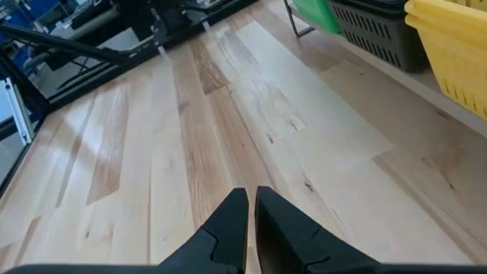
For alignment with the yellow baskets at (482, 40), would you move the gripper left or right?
Looks like right.
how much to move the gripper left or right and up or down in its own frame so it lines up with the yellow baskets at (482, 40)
It's 3.8 in to the right and 2.0 in up.
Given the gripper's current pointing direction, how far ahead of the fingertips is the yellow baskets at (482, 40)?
Roughly 1.7 in ahead of the tips.
